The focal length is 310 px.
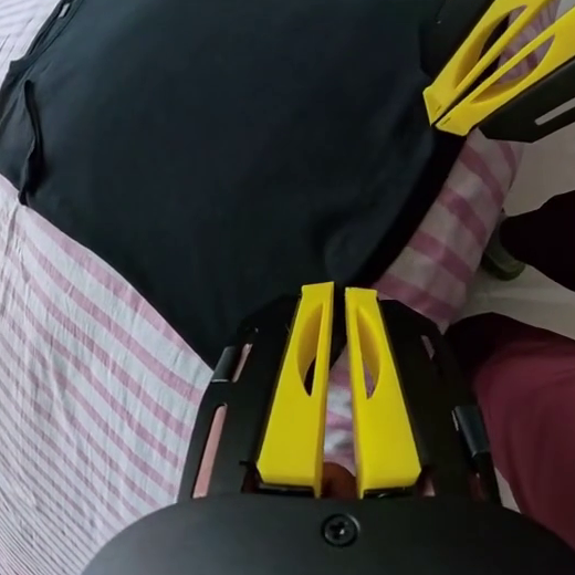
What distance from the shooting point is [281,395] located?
0.08 m

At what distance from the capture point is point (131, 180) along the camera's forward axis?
0.828 ft

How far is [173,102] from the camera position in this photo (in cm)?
24.0

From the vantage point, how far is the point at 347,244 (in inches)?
7.81

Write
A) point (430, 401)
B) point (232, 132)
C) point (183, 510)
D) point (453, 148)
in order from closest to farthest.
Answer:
point (183, 510) → point (430, 401) → point (453, 148) → point (232, 132)

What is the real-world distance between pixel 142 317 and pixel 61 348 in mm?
140

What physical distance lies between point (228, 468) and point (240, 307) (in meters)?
0.16

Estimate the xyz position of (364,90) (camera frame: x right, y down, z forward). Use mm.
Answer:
(51, -140, 192)

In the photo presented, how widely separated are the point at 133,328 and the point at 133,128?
7.15 inches

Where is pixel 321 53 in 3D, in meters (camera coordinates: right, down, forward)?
(0.021, -0.179, 0.201)

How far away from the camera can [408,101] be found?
18.3 cm

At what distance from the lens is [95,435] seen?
0.949 feet

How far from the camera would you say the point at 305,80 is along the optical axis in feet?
0.67

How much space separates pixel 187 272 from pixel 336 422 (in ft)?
0.52

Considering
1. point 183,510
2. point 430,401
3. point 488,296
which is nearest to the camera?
point 183,510

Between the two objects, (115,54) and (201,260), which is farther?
(115,54)

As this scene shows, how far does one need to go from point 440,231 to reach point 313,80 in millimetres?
145

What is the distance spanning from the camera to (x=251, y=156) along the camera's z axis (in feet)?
0.71

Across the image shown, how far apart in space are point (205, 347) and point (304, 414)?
17.3 cm

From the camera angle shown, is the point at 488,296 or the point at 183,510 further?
the point at 488,296

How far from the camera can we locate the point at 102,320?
10.91 inches

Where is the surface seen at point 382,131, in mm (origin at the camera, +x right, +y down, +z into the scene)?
(61, -106, 189)

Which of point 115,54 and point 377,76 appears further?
point 115,54
